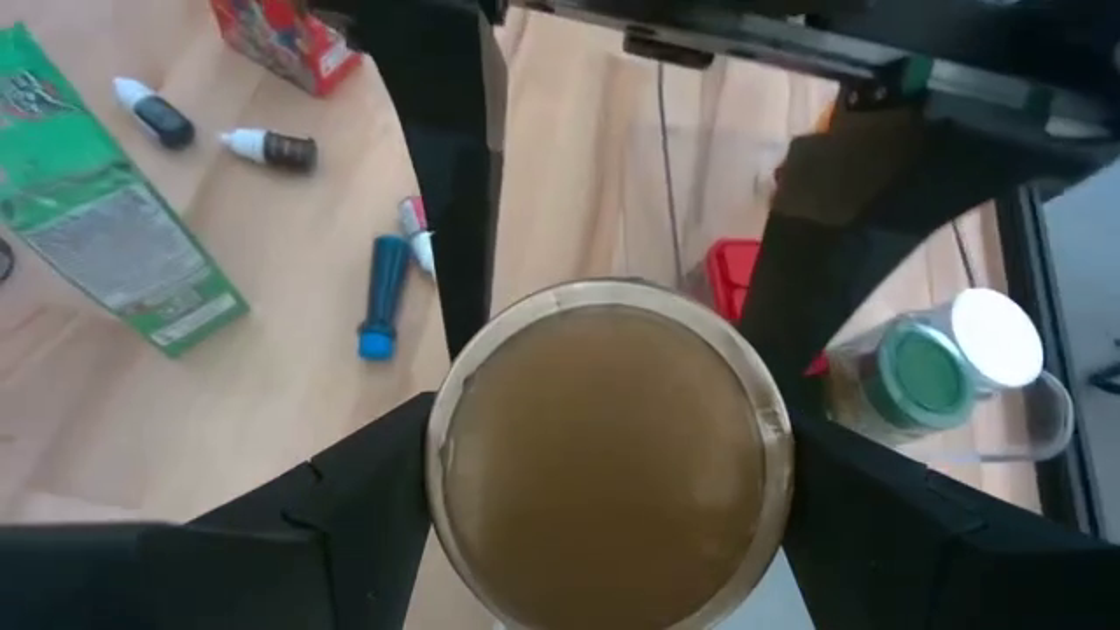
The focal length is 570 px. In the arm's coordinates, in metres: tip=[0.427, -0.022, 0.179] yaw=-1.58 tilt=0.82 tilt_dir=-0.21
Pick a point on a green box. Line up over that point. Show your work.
Green box: pixel (88, 212)
Spot straight below the gripper: (610, 414)
Gap right in the picture ≈ -0.145 m
Gap up in the picture ≈ 0.075 m
Picture right, in the arm's axes = (cos(yaw), sin(yaw)) = (cos(-1.58), sin(-1.58)) = (-0.009, -1.000)
Picture up, in the arm's axes = (-sin(yaw), cos(yaw)) = (1.000, -0.009)
Move = gap right * picture right + gap up * picture up = -0.145 * (-0.009, -1.000) + 0.075 * (1.000, -0.009) = (0.076, 0.144) m
Target = tip + move = (0.427, -0.022) + (0.076, 0.144) = (0.503, 0.122) m
Distance to move = sqrt(0.076^2 + 0.144^2) = 0.163 m
Lined up already (within 0.02 m)? 0.163 >= 0.02, so no
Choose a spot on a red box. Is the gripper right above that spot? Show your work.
Red box: pixel (289, 42)
Spot straight below the gripper: (610, 414)
Gap right in the picture ≈ -0.132 m
Gap up in the picture ≈ 0.242 m
Picture right, in the arm's axes = (cos(yaw), sin(yaw)) = (cos(-1.58), sin(-1.58)) = (-0.009, -1.000)
Picture up, in the arm's axes = (-sin(yaw), cos(yaw)) = (1.000, -0.009)
Move = gap right * picture right + gap up * picture up = -0.132 * (-0.009, -1.000) + 0.242 * (1.000, -0.009) = (0.243, 0.130) m
Target = tip + move = (0.427, -0.022) + (0.243, 0.130) = (0.670, 0.108) m
Distance to move = sqrt(0.243^2 + 0.130^2) = 0.276 m
Lined up (within 0.02 m)? 0.276 >= 0.02, so no
